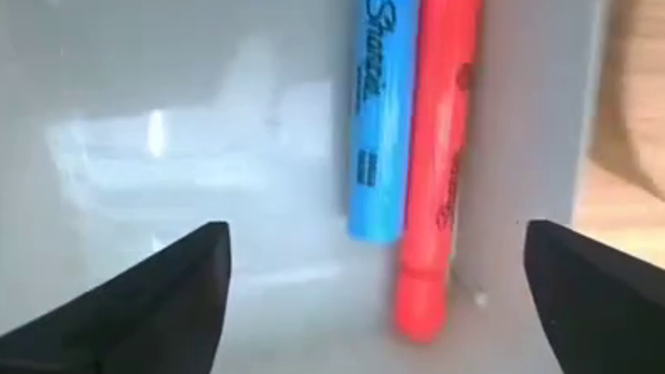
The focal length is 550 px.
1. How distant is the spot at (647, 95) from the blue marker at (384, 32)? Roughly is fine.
3 inches.
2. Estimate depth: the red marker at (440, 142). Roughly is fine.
6 inches.
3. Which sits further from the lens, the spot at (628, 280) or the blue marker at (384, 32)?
The blue marker at (384, 32).
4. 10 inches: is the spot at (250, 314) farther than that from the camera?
No.
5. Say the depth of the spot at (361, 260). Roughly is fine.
8 inches.
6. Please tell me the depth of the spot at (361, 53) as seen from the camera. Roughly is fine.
6 inches.
